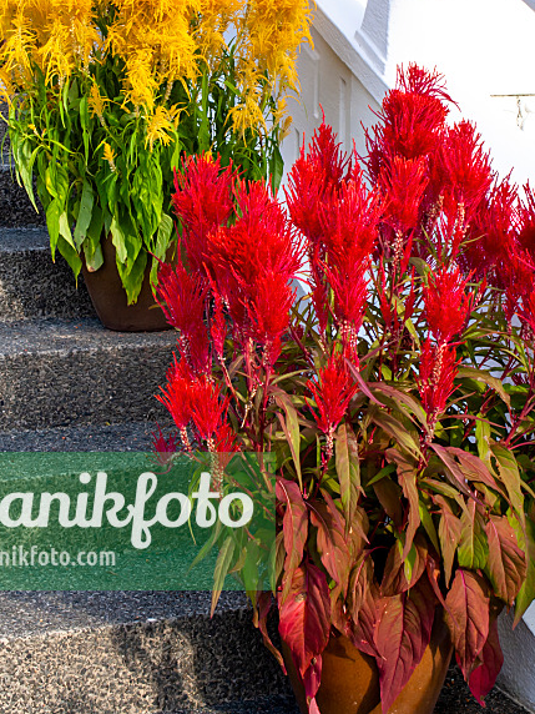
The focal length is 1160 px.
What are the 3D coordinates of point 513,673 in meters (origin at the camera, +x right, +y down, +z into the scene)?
(0.41, 0.52, 1.98)

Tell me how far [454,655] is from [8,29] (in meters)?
1.47

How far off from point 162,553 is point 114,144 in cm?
85

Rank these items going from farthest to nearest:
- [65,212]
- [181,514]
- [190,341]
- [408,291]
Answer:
[65,212]
[181,514]
[408,291]
[190,341]

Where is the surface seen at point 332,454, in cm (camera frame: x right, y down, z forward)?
(9, 13, 159)

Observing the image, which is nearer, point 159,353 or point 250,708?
point 250,708

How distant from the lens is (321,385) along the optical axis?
1.51 metres

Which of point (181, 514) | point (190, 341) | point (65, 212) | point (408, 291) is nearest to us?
point (190, 341)

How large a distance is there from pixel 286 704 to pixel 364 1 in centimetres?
155

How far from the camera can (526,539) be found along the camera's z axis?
166 cm

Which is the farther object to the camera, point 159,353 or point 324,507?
point 159,353

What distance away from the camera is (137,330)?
262 cm

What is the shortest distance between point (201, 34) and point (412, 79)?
0.76 meters

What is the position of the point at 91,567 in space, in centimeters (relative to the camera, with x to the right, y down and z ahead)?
(-31, 37, 210)

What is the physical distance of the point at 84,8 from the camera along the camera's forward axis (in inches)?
87.6

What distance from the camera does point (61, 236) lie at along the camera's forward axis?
8.21 ft

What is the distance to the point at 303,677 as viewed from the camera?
1.66 metres

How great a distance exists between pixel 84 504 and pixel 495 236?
3.10 ft

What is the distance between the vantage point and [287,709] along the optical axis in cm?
196

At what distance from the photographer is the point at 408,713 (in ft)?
5.78

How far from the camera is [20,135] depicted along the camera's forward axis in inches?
94.5

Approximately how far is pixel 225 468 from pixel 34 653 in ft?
1.74

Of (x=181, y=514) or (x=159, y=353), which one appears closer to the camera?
(x=181, y=514)
